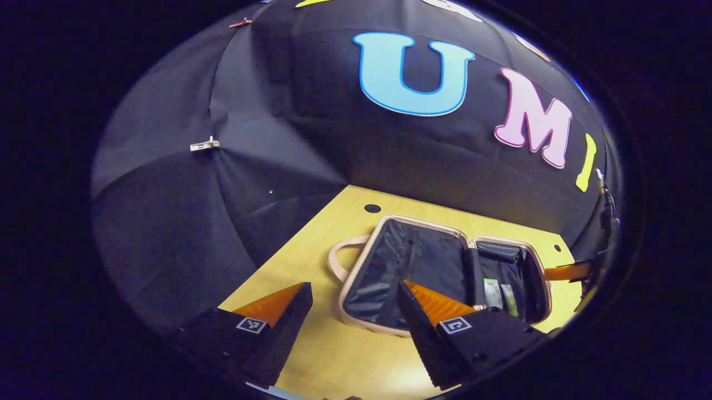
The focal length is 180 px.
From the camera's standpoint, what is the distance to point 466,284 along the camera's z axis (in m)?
0.259

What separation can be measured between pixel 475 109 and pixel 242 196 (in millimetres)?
800

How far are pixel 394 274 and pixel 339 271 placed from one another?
0.101 meters

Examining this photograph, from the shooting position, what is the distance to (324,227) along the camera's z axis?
0.486 metres

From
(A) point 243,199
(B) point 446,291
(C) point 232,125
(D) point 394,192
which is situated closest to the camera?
(B) point 446,291

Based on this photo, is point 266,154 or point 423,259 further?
point 266,154

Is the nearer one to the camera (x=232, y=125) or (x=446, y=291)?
(x=446, y=291)

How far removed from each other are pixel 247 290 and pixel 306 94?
2.033ft

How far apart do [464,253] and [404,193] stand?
37.3 cm

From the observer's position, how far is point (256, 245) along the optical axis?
0.598 m

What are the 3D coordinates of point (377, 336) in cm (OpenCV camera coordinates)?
(3.8, 25.1, 21.4)

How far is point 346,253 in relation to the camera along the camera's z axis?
0.396 m

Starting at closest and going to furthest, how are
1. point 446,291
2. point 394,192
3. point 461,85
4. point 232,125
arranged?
point 446,291 < point 461,85 < point 232,125 < point 394,192

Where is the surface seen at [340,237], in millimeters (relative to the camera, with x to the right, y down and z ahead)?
(-37, 102, 454)

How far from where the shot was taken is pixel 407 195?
0.667 meters

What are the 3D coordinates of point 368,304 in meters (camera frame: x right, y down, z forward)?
(0.021, 0.180, 0.237)

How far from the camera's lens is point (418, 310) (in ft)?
0.306

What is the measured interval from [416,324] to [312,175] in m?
0.643

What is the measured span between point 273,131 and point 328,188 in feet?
1.091

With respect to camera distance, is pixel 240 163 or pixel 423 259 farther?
pixel 240 163

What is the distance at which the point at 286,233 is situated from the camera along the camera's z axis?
0.656 m

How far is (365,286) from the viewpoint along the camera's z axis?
0.865 feet

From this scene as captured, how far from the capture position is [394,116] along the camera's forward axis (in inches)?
17.09
